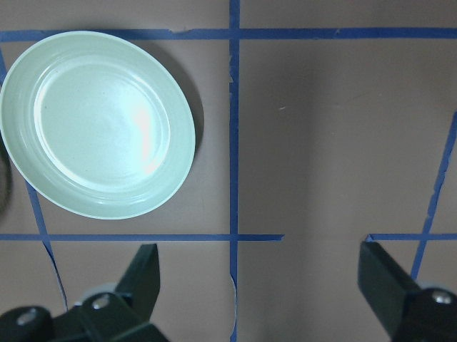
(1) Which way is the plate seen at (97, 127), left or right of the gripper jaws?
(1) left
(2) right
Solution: (1)
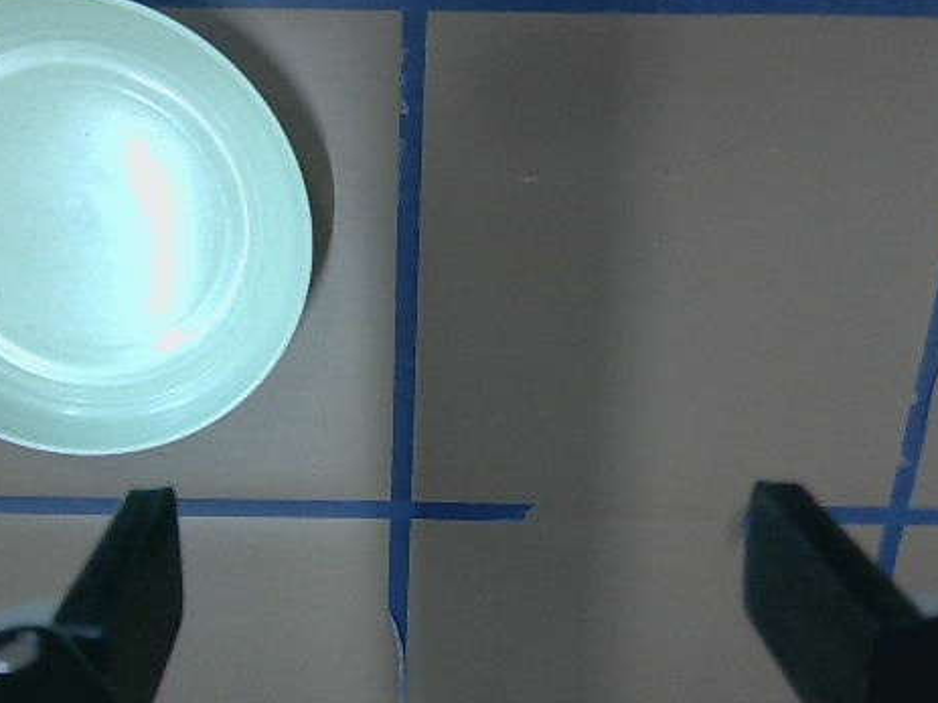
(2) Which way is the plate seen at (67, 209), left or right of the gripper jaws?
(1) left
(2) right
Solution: (1)
